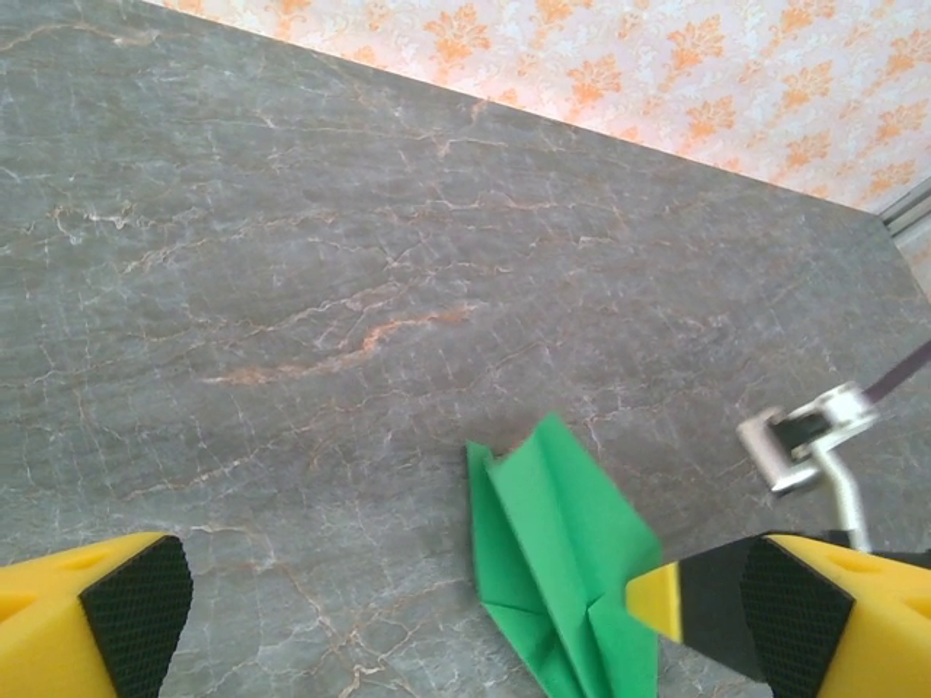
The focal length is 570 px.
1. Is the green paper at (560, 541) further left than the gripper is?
nope
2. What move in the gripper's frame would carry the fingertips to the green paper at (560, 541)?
right 5.3 centimeters, then down 16.3 centimeters, then forward 17.2 centimeters
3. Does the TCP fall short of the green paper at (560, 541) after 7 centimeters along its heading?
yep
